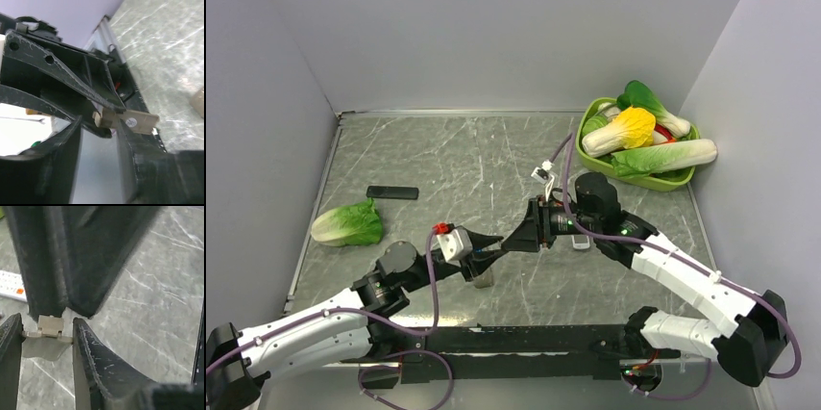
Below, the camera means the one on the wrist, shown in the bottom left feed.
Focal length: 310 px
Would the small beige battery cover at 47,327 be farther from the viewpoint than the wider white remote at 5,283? nope
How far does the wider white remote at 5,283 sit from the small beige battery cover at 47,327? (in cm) approximately 35.1 cm
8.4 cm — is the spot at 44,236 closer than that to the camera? nope
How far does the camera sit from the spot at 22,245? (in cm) approximately 15.0 cm
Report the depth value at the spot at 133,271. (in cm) approximately 53.5 cm
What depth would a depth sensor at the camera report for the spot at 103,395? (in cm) approximately 6.3 cm
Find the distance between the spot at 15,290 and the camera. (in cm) approximately 46.5 cm
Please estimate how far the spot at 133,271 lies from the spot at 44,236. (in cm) approximately 38.9 cm
